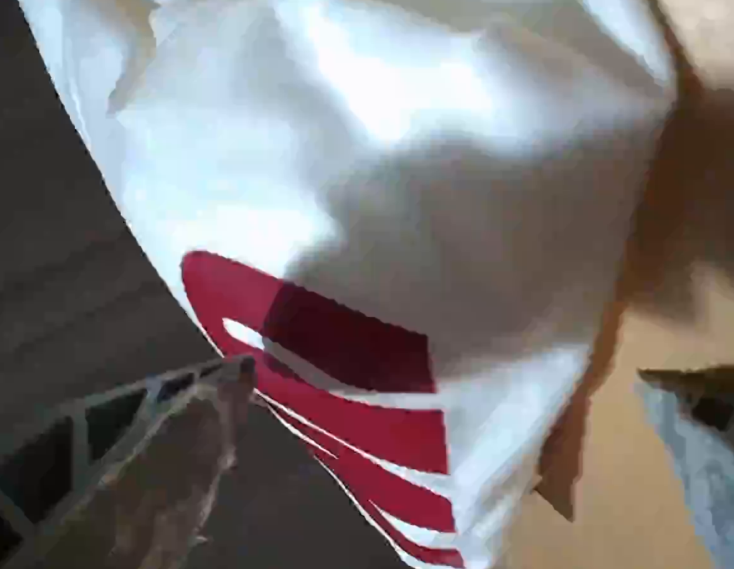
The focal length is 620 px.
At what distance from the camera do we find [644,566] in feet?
0.493

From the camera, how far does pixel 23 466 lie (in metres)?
0.080

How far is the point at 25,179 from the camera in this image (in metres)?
0.860

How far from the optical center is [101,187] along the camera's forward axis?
0.898m

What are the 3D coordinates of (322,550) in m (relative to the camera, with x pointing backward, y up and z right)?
(-1.153, -0.478, -0.085)

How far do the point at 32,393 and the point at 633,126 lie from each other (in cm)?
99.1

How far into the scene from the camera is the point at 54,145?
0.867 metres

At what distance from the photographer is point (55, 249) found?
0.890 metres

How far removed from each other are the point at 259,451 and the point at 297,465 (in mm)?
76

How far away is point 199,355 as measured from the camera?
991 millimetres

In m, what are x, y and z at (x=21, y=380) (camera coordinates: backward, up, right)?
(-0.897, -0.137, -0.482)

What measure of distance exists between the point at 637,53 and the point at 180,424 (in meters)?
0.080

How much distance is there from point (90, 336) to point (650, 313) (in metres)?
0.940

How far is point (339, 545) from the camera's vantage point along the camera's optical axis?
1.165 meters

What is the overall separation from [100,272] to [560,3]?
3.081ft

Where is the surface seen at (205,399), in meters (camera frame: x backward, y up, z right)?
(-0.100, -0.018, -0.025)

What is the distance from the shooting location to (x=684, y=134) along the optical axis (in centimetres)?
7.4
